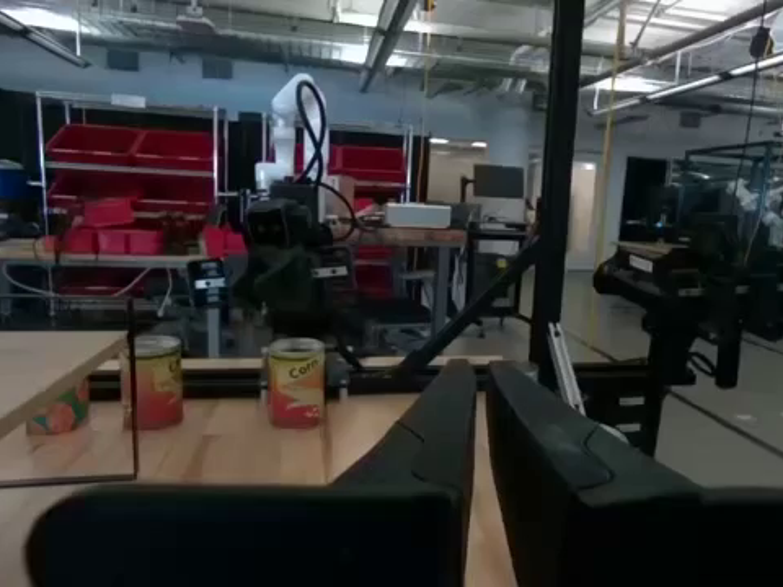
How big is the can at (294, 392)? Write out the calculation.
Actual size ≈ 10.9 cm
Edge pixels: (294, 338), (294, 426)
Apparent size = 426 − 338 = 88 px
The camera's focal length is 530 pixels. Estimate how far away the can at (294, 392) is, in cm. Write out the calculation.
Distance = focal length × actual size / apparent size = 530 × 10.9 / 88 = 65.6 cm
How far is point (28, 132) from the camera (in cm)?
417.1
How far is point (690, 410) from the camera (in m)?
3.225
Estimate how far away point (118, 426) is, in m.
0.633
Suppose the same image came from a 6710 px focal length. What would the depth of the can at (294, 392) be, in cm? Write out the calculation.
Distance = focal length × actual size / apparent size = 6710 × 10.9 / 88 = 831.1 cm
